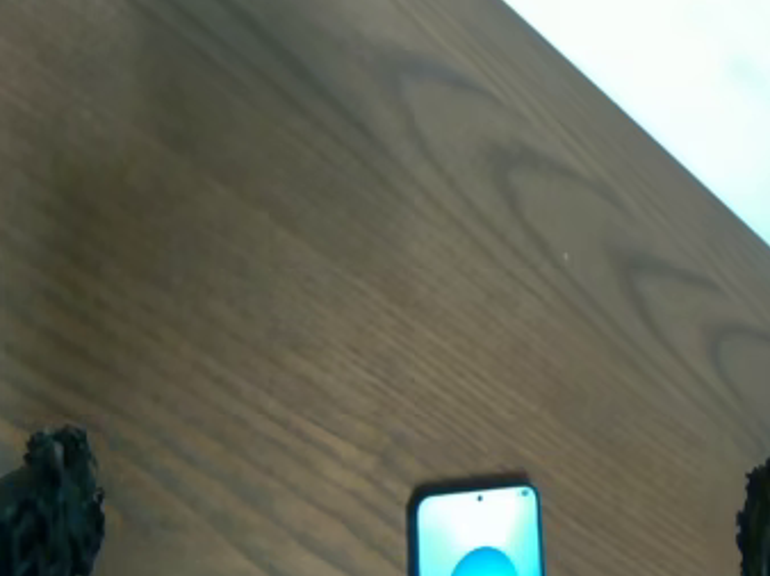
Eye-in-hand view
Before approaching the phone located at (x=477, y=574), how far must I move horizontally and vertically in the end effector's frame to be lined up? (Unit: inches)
right by 1.1 in / down by 8.9 in
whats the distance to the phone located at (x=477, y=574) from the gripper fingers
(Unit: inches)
11.3 in
